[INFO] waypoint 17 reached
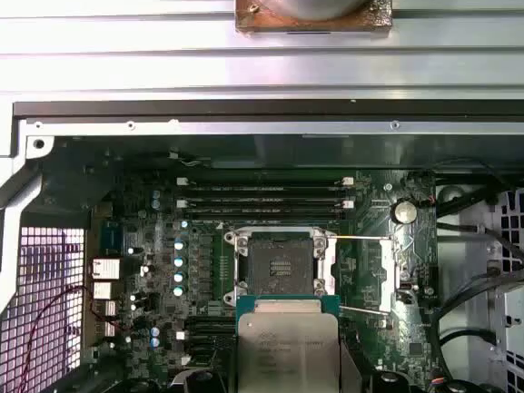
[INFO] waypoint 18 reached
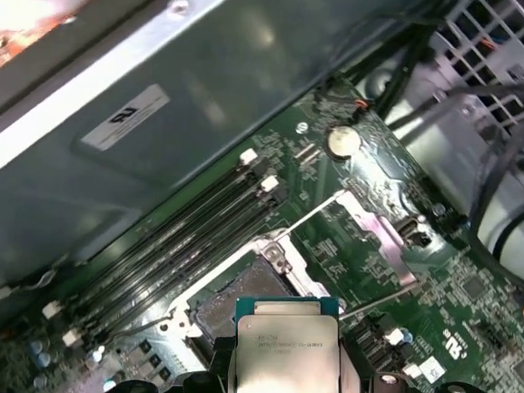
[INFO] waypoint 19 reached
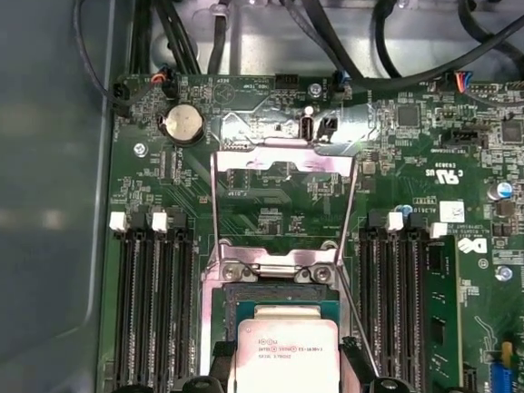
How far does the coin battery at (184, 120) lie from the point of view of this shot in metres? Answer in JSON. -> {"answer_m": 0.194}
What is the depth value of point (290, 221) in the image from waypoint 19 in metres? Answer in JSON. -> {"answer_m": 0.191}
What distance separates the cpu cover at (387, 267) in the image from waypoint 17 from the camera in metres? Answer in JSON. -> {"answer_m": 0.320}
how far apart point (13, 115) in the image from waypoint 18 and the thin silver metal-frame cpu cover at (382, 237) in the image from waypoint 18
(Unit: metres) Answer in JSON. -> {"answer_m": 0.200}
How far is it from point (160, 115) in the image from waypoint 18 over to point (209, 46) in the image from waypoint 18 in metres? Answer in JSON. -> {"answer_m": 0.033}
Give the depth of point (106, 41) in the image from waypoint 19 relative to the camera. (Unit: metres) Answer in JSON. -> {"answer_m": 0.196}
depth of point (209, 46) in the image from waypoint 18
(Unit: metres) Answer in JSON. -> {"answer_m": 0.118}
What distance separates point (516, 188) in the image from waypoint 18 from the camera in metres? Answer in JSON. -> {"answer_m": 0.240}
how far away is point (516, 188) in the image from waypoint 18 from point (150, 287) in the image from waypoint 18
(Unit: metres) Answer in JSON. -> {"answer_m": 0.251}
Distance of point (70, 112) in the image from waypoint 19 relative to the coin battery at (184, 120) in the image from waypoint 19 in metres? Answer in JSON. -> {"answer_m": 0.054}
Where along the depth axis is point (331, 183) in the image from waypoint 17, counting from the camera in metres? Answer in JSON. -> {"answer_m": 0.329}
